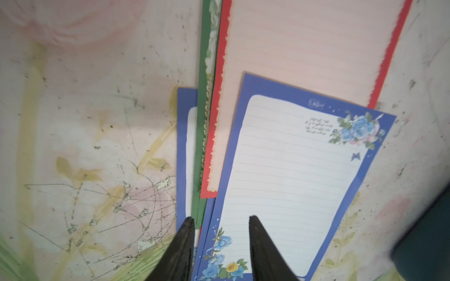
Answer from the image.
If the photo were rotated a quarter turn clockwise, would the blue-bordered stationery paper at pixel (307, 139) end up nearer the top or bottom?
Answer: Bottom.
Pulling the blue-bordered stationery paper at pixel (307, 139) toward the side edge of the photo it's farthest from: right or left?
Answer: Left.
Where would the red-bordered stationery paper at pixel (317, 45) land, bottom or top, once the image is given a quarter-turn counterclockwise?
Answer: Top.
